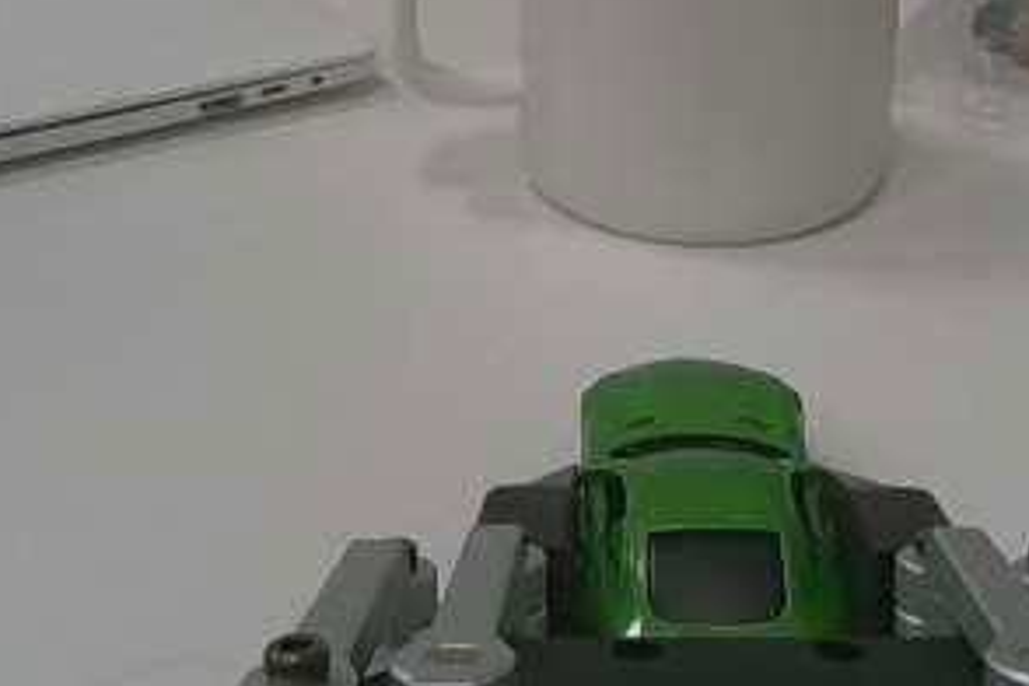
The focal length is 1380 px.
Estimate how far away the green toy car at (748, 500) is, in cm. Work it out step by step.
True size ≈ 4.0 cm
Edge pixels: (577, 497), (853, 502)
Apparent size = √((853 − 577)² + (502 − 497)²) = 276 px
Distance = focal length × true size ÷ apparent size = 1380 × 4.0 ÷ 276 = 20.0 cm
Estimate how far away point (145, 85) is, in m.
0.361
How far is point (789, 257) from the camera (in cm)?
31.1
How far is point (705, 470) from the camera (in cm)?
20.2
